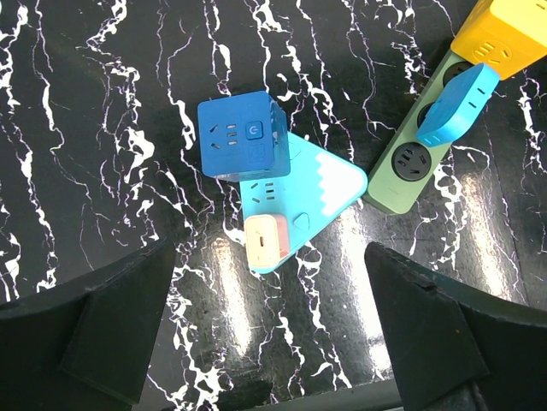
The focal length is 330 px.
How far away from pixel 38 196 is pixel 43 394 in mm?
353

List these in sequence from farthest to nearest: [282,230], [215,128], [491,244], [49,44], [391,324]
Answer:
[49,44] → [491,244] → [282,230] → [215,128] → [391,324]

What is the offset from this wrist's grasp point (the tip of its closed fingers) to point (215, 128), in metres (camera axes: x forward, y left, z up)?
(0.108, 0.044, 0.081)

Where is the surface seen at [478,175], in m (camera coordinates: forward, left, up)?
(0.334, -0.206, 0.033)

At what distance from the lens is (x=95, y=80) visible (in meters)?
0.35

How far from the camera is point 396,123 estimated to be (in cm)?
33.8

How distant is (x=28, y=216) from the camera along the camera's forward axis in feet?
1.15

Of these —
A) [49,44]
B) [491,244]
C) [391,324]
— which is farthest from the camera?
[49,44]

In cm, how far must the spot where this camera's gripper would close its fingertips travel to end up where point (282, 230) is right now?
13.2

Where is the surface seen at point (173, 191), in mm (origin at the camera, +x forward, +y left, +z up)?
(346, 106, 18)

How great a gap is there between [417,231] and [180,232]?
0.793 feet

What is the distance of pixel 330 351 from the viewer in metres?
0.34

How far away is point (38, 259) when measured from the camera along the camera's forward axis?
1.150ft

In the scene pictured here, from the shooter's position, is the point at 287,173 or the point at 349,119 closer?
the point at 287,173

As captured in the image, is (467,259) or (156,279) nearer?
(156,279)

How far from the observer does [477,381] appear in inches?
2.81

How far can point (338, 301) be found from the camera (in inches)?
13.29

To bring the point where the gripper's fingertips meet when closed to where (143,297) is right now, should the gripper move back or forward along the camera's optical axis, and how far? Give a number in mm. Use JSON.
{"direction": "back", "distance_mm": 35}

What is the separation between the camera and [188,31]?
1.149ft

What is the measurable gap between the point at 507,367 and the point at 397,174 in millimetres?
262

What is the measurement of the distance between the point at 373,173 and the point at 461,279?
14.3 centimetres

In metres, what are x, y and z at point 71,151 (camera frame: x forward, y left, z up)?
(0.351, 0.216, 0.061)

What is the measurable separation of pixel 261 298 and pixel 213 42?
271mm

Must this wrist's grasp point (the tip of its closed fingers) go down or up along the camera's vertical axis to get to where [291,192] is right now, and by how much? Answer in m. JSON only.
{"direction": "up", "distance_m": 0.034}

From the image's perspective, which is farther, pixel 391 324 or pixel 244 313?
pixel 244 313

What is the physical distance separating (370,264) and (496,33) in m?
0.24

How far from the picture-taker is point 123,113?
351 mm
